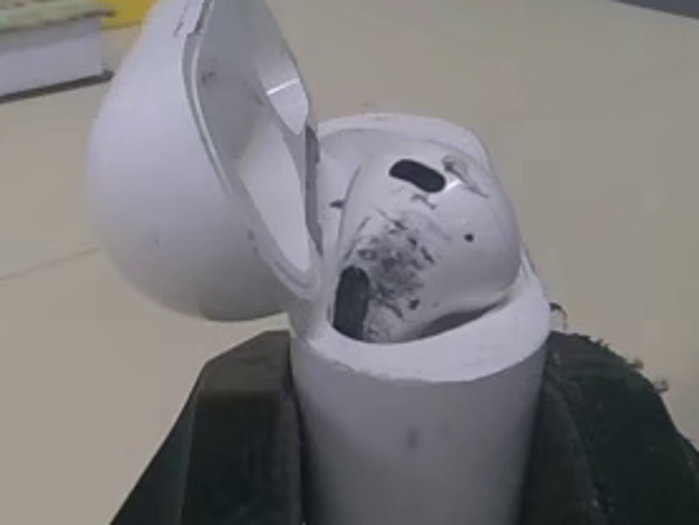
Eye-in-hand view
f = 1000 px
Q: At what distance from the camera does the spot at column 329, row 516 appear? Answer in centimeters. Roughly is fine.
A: 8 cm.
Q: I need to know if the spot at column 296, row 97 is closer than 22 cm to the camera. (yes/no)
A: Yes.
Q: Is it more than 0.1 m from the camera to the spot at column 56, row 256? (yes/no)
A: Yes.
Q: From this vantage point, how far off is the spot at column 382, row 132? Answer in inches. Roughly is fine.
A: 3 in.
